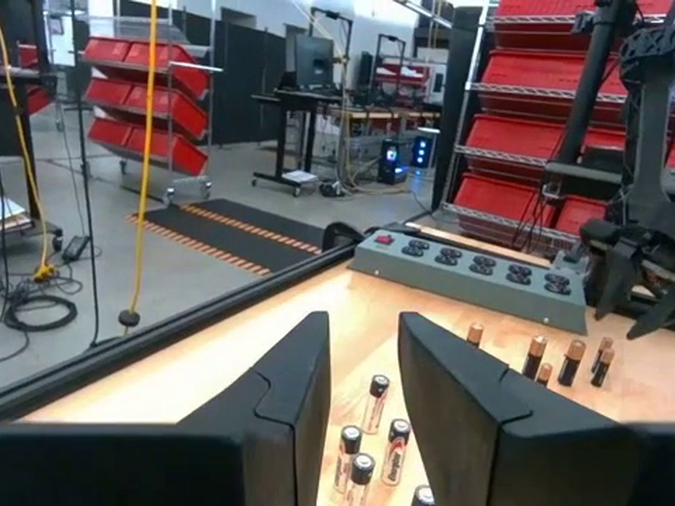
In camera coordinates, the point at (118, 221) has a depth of 133.9 in.
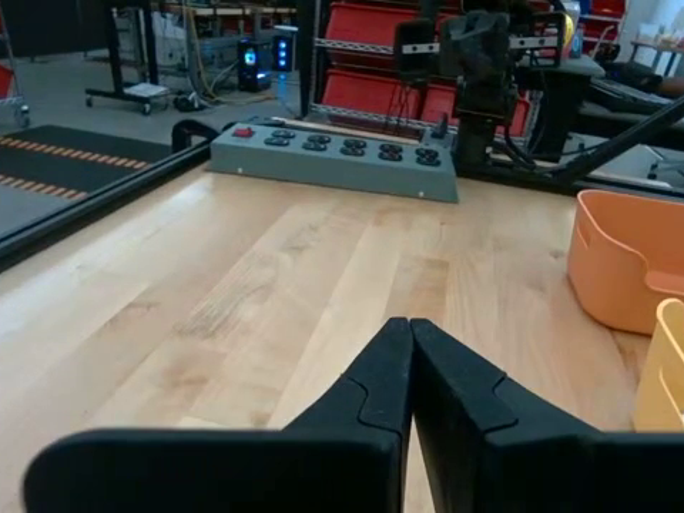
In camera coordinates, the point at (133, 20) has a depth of 185.3 in.
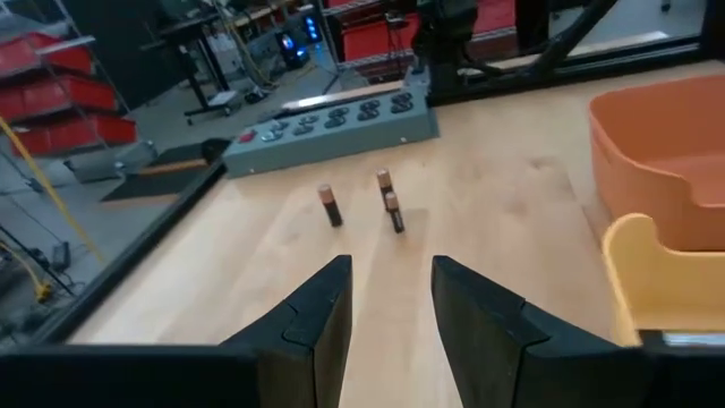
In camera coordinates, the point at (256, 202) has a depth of 20.4 in.
